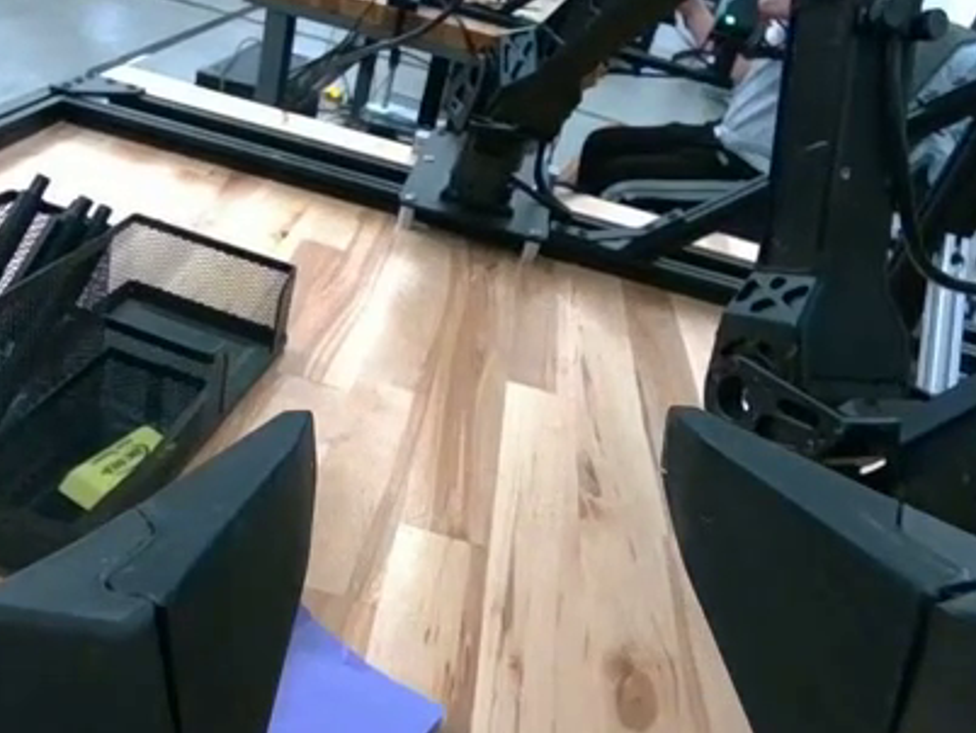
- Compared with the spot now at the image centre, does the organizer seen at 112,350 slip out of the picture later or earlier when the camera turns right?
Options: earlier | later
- earlier
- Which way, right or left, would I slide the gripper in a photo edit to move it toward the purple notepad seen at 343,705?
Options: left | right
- left
